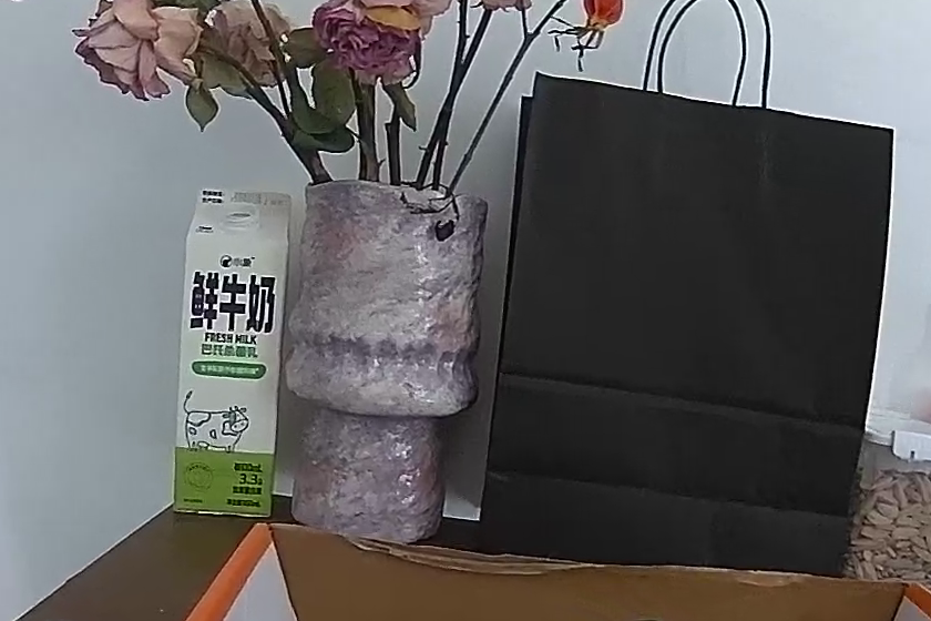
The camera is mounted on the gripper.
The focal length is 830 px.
If the wrist turned the camera away from the black paper bag at (692, 338), would it be turning right or left?
A) left
B) right
Answer: A) left
If the gripper is at the image centre, which way, left or right, must it move in the image to reach the milk carton at (232, 360)?
A) left
B) right
Answer: A) left
In normalised coordinates running from -1 at the right edge to +1 at the left edge, is the milk carton at (232, 360)'s horizontal coordinate positive or negative?
A) negative
B) positive
Answer: B) positive
